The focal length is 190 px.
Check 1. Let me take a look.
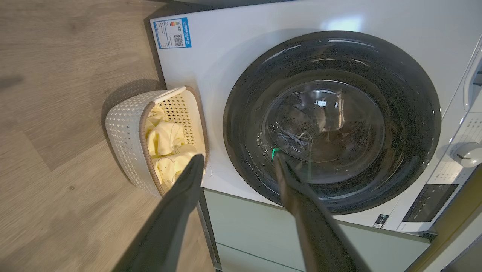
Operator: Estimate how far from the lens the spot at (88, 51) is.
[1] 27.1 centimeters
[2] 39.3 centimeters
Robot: 2
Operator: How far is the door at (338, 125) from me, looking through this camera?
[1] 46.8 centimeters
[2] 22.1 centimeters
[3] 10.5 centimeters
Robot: 1
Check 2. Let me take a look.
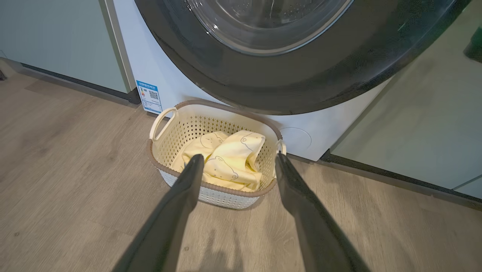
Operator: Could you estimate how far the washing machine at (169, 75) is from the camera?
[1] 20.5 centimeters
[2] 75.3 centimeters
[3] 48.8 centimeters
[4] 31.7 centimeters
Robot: 3
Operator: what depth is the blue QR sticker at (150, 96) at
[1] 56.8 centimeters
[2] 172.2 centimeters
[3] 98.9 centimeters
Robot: 1
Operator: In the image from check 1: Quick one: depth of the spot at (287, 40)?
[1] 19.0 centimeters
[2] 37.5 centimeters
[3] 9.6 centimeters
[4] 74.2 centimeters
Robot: 2
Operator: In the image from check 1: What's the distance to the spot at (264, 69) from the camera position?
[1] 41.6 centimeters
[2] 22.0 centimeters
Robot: 1
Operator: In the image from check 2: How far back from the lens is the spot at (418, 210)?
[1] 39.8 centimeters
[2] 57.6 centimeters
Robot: 2
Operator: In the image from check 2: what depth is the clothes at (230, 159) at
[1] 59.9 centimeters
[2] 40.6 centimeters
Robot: 2
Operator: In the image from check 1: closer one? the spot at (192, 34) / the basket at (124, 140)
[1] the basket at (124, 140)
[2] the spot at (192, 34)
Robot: 1
